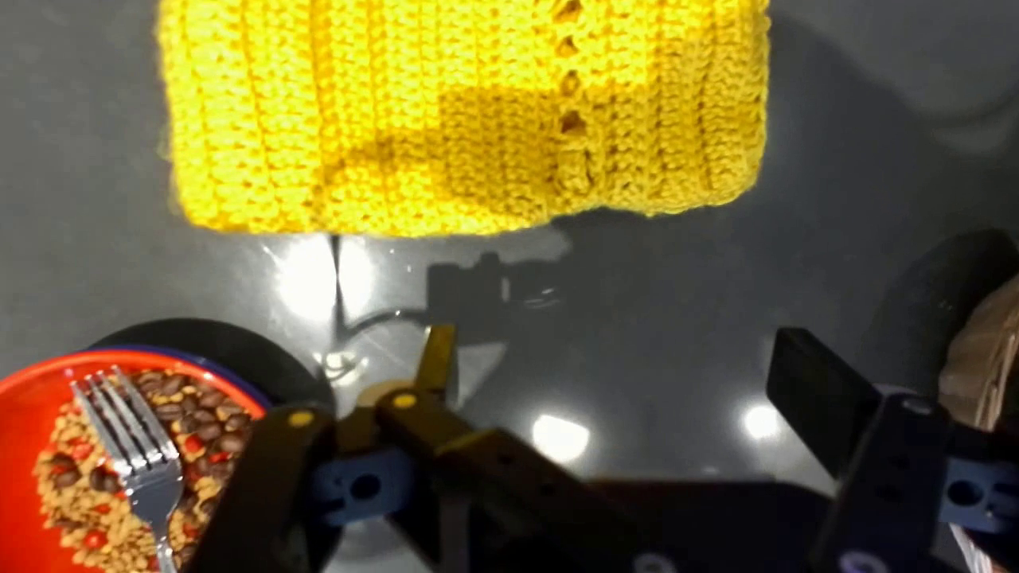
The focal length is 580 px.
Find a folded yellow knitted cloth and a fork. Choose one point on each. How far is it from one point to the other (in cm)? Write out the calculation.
Folded yellow knitted cloth: at (462, 119), depth ≈ 26.2 cm
Fork: at (152, 486), depth ≈ 25.5 cm
Gap in the image plane ≈ 21.1 cm
Depth gap = 26.2 − 25.5 = 0.7 cm
Distance = √(gap in the image plane² + depth gap²) = √(21.1² + 0.7²) = 21.1 cm
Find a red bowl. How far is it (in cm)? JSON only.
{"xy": [24, 446], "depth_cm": 24.8}
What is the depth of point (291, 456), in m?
0.096
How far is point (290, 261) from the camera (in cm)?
27.7
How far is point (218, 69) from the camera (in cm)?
23.5
